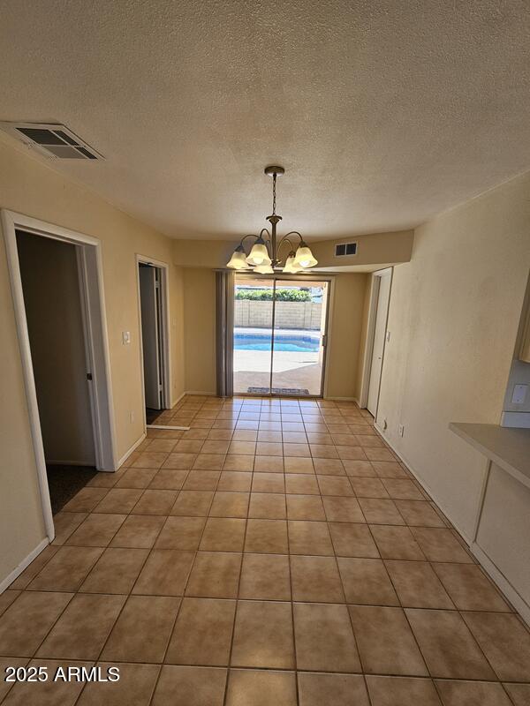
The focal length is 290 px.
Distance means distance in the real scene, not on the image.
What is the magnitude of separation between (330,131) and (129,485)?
10.0 feet

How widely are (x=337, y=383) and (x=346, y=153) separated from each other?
13.1 feet

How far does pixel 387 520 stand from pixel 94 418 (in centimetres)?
275

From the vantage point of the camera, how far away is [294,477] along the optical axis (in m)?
2.87

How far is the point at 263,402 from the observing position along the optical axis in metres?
4.96

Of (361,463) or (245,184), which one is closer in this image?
(245,184)

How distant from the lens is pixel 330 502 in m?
2.55

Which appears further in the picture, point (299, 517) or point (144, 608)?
point (299, 517)

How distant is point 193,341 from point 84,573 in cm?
364

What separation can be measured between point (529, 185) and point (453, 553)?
96.7 inches

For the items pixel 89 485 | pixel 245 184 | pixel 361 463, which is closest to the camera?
pixel 245 184

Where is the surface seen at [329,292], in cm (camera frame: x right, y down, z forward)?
(107, -101, 492)

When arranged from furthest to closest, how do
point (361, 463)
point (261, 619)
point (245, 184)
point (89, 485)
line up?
point (361, 463), point (89, 485), point (245, 184), point (261, 619)

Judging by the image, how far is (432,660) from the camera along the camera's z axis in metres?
1.44

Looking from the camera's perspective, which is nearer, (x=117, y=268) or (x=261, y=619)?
(x=261, y=619)

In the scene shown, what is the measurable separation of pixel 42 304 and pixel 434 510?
12.7ft

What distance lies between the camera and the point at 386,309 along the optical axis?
4055 mm

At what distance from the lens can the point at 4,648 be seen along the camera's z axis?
1435mm

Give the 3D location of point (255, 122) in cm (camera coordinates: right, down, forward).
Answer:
(-4, -108, 137)

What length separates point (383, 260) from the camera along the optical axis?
3.46m

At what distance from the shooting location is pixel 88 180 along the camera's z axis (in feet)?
7.04

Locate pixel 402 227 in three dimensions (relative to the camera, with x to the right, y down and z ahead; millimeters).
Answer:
(1489, -1364, 3184)

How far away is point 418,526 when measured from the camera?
91.0 inches
